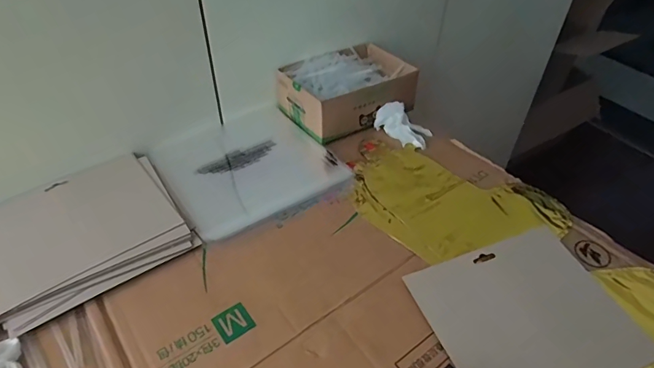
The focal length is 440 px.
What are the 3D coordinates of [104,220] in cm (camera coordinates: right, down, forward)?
(-33.8, 5.5, 65.7)

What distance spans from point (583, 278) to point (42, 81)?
31.00 inches

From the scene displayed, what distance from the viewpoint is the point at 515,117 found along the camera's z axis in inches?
49.83

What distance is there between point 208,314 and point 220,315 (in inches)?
0.51

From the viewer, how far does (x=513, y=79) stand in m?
1.167

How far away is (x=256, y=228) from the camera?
520 millimetres

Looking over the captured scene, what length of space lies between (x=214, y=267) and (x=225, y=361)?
0.355 ft

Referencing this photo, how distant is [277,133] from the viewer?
0.734 m

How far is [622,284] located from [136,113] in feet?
2.393

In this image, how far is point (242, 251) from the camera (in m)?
0.490

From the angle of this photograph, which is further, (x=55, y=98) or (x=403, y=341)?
(x=55, y=98)

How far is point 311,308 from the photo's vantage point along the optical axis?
0.438m

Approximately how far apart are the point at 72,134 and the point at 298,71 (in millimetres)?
379

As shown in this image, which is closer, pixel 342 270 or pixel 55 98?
pixel 342 270

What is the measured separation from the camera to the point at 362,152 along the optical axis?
625 millimetres

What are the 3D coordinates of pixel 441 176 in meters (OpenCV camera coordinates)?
(0.153, -0.010, 0.584)

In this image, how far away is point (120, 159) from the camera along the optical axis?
73.2cm

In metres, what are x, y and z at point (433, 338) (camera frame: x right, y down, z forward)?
(0.101, 0.147, 0.416)

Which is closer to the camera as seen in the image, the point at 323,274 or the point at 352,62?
the point at 323,274

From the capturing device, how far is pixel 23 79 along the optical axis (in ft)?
2.122

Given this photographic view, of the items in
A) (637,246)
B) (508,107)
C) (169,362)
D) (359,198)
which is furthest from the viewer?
(637,246)

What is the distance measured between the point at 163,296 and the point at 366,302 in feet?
0.691

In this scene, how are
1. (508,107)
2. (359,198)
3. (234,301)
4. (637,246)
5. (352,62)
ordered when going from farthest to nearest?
(637,246) > (508,107) > (352,62) > (359,198) > (234,301)
